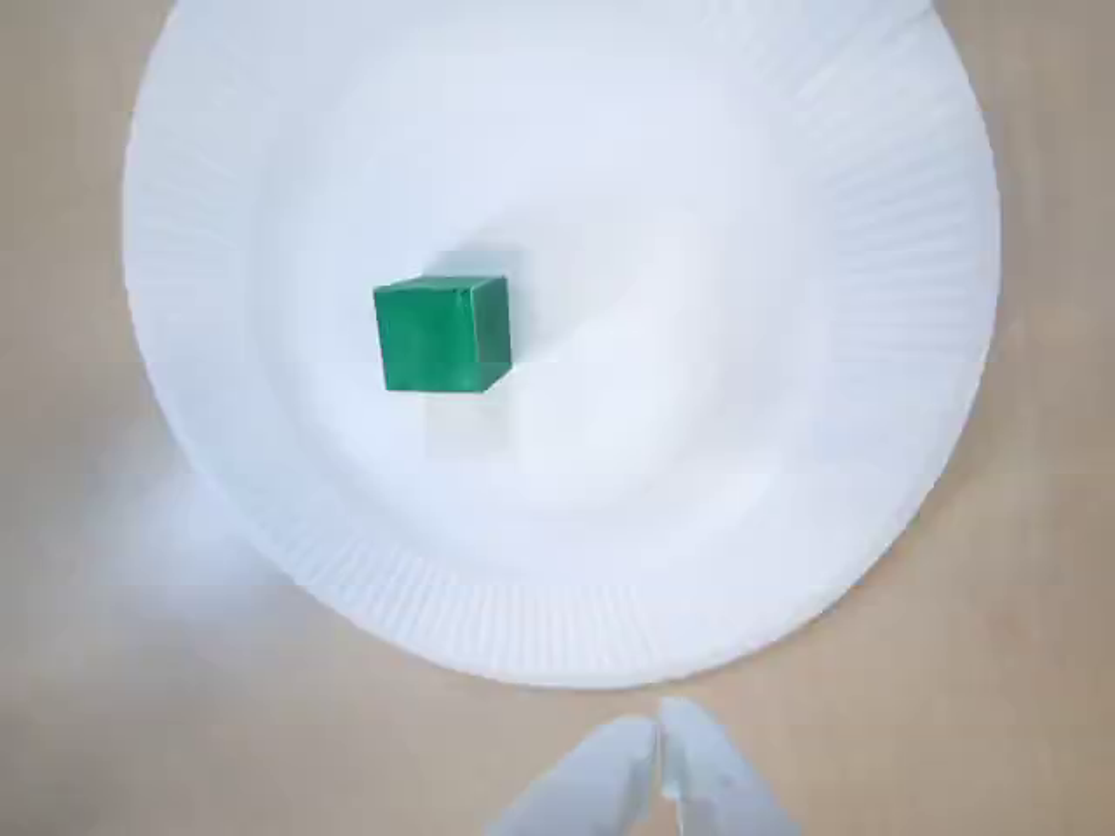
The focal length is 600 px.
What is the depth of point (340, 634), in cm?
20.1
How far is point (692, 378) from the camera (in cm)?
13.7
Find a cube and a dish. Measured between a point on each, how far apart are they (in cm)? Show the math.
Cube: pixel (445, 333), depth ≈ 12.2 cm
Dish: pixel (870, 523), depth ≈ 13.1 cm
Offset across the image ≈ 9.9 cm
Depth offset = 13.1 - 12.2 = 0.9 cm
Total distance = √(offset across the image² + depth offset²) = √(9.9² + 0.9²) = 9.9 cm
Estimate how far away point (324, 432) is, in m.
0.159
